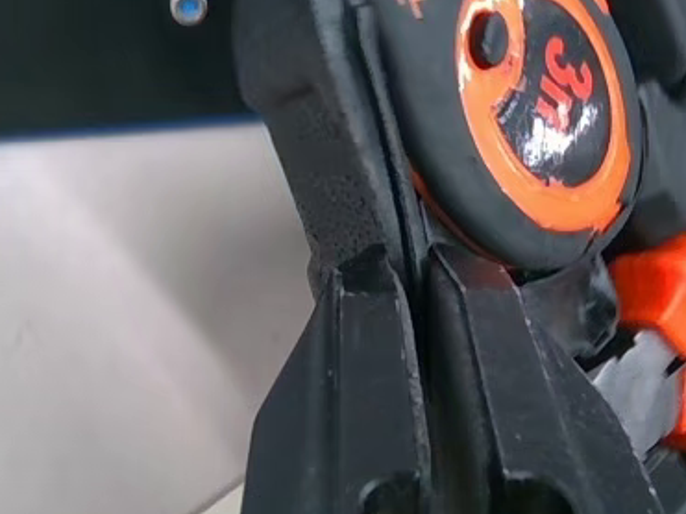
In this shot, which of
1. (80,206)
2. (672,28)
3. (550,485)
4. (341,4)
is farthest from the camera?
(80,206)

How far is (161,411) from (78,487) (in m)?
0.024

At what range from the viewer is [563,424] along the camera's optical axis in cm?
6.5

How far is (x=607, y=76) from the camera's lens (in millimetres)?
119

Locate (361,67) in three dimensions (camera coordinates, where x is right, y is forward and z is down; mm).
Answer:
(2, 91, -24)

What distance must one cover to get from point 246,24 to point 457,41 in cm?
2.9

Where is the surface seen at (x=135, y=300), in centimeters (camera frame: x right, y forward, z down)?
(-5.6, 19.9, 1.2)

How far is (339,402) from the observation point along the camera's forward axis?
66 millimetres

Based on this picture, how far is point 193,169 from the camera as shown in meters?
0.244

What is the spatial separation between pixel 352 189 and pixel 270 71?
20mm

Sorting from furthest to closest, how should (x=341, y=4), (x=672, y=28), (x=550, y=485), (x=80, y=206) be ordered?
(x=80, y=206) → (x=672, y=28) → (x=341, y=4) → (x=550, y=485)

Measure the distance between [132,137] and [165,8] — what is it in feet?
0.158

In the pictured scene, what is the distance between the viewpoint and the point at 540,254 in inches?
4.15

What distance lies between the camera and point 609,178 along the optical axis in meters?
0.116

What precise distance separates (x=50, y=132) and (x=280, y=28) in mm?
174

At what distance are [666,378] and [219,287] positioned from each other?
119 mm

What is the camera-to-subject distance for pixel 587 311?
0.395 ft

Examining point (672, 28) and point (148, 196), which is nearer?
point (672, 28)

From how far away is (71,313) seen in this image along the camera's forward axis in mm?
195

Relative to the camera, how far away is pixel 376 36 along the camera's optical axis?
9.2cm

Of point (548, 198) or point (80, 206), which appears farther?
point (80, 206)

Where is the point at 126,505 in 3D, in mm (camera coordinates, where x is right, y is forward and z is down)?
(-46, 157, 53)

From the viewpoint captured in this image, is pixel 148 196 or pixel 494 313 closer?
pixel 494 313
